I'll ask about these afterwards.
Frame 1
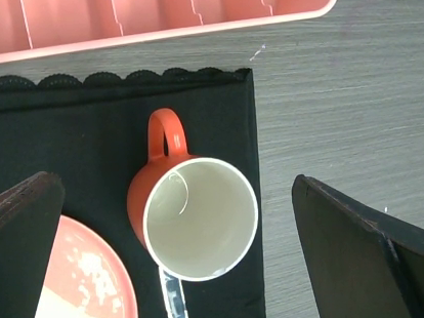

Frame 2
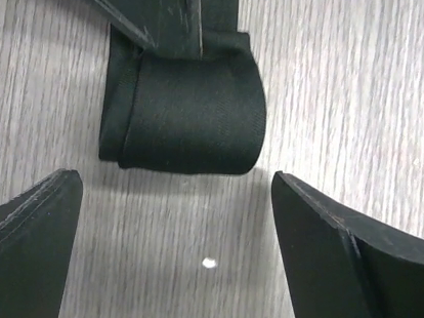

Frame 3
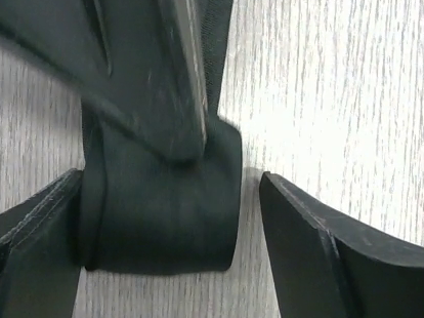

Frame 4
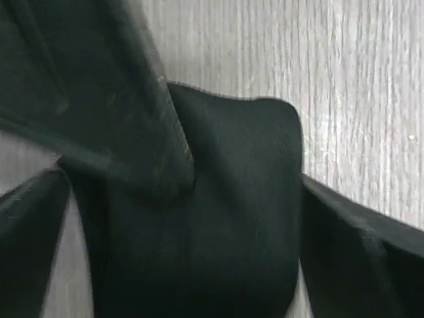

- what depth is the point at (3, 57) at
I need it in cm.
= 7.8
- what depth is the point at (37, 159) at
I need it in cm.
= 16.6
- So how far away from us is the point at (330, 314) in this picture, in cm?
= 11.3
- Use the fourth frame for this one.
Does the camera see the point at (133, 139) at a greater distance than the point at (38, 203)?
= no
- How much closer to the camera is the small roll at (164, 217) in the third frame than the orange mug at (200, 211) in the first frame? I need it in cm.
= 20.4
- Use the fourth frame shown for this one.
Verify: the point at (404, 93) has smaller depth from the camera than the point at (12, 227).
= no
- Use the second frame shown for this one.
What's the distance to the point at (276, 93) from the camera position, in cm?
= 16.6
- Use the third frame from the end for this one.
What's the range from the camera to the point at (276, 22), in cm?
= 16.6
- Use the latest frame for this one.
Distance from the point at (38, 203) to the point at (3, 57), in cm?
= 5.4
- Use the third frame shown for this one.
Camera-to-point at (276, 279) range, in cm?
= 13.3
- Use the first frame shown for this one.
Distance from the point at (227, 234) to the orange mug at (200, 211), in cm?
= 4.4
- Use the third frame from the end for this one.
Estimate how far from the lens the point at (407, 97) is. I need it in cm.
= 17.6
